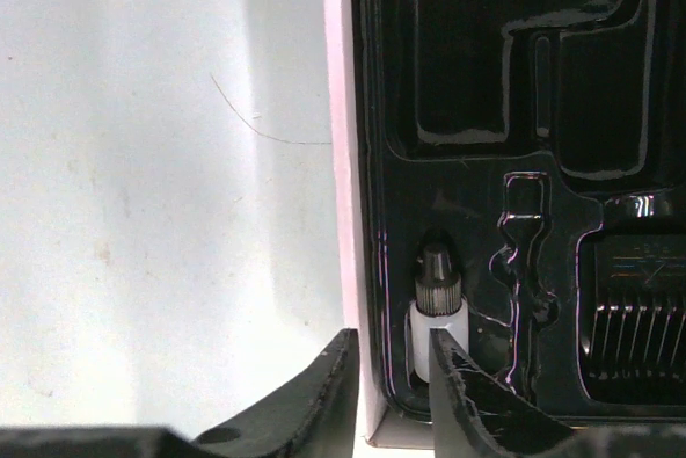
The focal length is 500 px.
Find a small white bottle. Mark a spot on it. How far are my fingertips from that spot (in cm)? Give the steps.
Where the fingertips would meet: pixel (392, 343), depth ≈ 14.9 cm
Small white bottle: pixel (439, 307), depth ≈ 17.8 cm
Forward = object depth - fingertip depth = 17.8 - 14.9 = 2.9 cm
Right of the fingertips ≈ 1.7 cm
Down from the fingertips ≈ -0.9 cm
Total distance = sqrt(forward^2 + right^2 + down^2) = sqrt(2.9^2 + 1.7^2 + (-0.9)^2) = 3.5 cm
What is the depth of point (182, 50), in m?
0.225
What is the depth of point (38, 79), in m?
0.238
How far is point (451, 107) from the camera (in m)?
0.184
